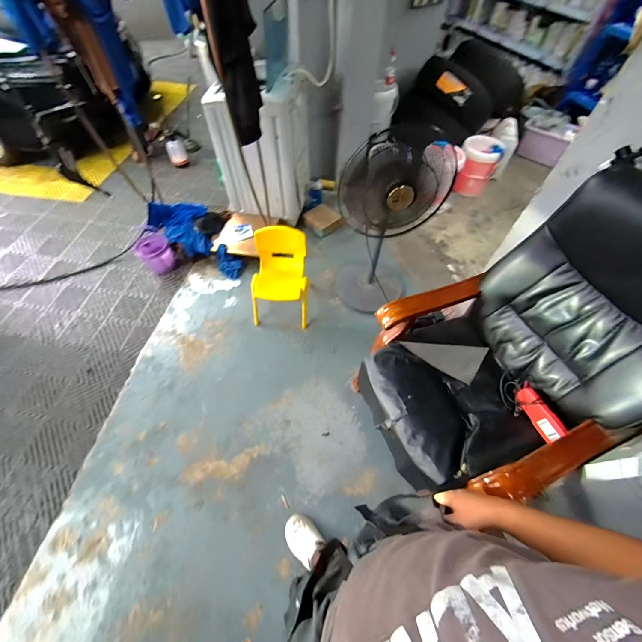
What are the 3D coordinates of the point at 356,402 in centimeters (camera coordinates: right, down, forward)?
(18.7, 42.9, 156.5)

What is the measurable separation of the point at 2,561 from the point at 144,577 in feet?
1.574

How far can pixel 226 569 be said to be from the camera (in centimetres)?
113.4

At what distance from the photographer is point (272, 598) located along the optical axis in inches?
42.91

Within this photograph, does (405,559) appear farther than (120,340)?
No

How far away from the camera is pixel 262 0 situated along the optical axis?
157.0 centimetres

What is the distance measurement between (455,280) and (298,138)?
1.417 metres

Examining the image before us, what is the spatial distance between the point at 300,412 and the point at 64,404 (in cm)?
110.7

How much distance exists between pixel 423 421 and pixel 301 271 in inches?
40.12

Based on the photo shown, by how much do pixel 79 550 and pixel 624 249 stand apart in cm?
200.7

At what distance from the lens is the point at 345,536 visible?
1205mm

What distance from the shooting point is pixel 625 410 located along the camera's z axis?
809 millimetres

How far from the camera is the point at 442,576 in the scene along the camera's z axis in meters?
0.286

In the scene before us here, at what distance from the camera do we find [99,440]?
133.3cm

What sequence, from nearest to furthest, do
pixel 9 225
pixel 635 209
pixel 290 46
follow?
pixel 635 209 < pixel 290 46 < pixel 9 225

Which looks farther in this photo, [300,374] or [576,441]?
[300,374]

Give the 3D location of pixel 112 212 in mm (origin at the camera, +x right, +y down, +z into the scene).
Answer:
(-1495, -777, 2119)

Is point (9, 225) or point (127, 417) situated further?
point (9, 225)

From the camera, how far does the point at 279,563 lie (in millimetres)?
1142

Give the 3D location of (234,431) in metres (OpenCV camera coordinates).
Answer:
(-0.422, 0.539, 1.448)

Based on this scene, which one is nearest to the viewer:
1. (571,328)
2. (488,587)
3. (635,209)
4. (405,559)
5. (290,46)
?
(488,587)

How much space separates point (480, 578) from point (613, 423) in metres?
0.904

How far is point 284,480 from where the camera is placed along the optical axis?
1.309 m
